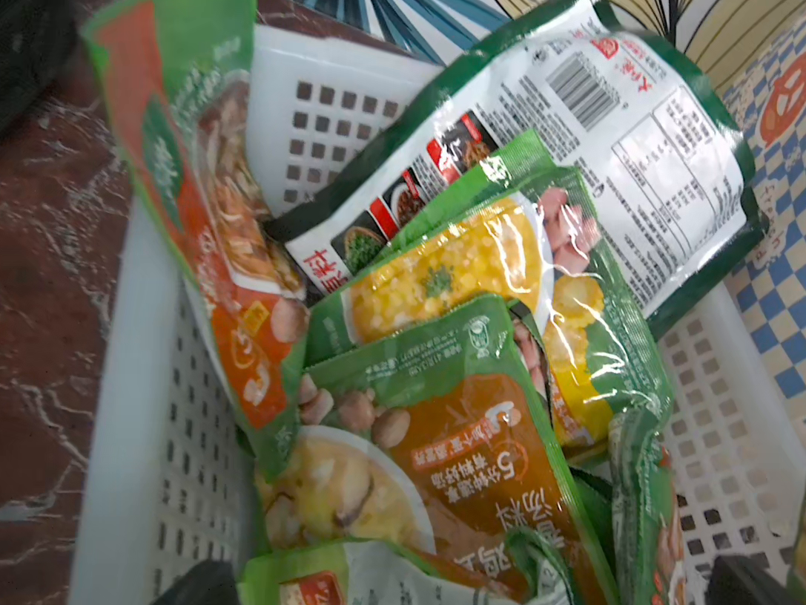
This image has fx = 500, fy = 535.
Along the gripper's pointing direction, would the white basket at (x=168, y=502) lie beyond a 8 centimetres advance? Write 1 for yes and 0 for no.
0
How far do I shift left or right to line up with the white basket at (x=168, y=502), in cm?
Left: 8.2 centimetres
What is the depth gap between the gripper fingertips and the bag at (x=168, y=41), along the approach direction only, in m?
0.107 metres
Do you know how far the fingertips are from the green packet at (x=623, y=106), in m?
0.202 metres
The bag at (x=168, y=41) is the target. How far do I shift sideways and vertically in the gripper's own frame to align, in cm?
Left: 9.3 centimetres and up: 8.4 centimetres
